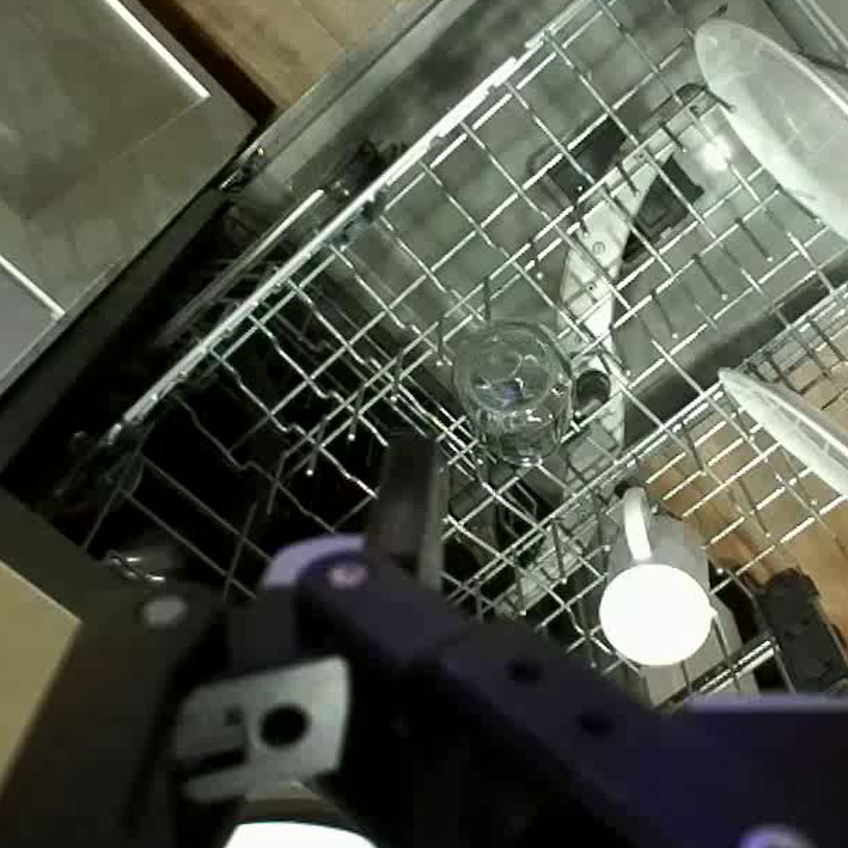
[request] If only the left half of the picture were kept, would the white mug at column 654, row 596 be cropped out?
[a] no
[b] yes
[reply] [b] yes
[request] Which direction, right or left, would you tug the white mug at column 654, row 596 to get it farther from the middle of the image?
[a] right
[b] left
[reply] [a] right
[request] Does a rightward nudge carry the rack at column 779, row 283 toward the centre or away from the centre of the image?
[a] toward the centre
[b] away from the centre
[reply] [b] away from the centre
